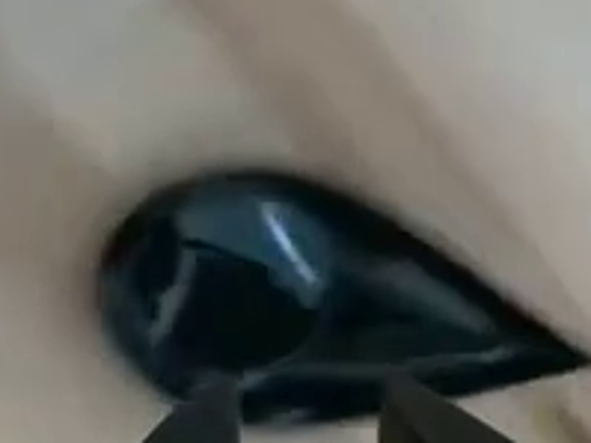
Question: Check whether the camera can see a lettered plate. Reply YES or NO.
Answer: NO

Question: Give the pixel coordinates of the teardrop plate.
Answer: x=304, y=304

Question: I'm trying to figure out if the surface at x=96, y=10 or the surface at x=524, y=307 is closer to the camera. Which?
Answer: The nearer one is the surface at x=96, y=10.

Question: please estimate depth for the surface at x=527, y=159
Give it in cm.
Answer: About 21.1 cm from the camera.

